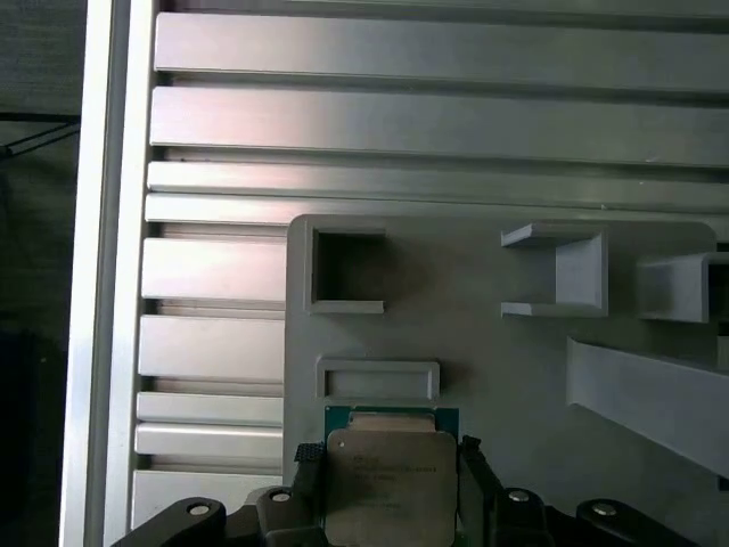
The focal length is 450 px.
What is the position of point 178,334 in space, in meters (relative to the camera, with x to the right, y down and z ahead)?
(-0.095, 0.029, 0.232)

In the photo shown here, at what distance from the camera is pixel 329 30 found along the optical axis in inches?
9.31

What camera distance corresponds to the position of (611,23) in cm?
23.8

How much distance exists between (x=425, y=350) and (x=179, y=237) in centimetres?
14.1

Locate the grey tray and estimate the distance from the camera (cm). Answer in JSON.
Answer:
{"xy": [480, 354], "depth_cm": 22.4}

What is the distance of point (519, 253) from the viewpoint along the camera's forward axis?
226mm

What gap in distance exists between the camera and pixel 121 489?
9.04 inches

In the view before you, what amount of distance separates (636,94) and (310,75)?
17.2 cm

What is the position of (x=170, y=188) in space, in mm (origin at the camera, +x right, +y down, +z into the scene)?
(-101, -47, 237)

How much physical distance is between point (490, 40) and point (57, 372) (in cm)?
119.9

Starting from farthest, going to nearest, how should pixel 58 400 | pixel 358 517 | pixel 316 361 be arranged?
pixel 58 400, pixel 316 361, pixel 358 517

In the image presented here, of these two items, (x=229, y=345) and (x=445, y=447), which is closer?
(x=445, y=447)

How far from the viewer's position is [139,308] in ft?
0.765

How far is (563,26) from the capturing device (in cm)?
23.7

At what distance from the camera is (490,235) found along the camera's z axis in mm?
226

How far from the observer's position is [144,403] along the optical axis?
0.759ft

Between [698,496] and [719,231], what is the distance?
13.5 cm

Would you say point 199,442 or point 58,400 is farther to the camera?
point 58,400
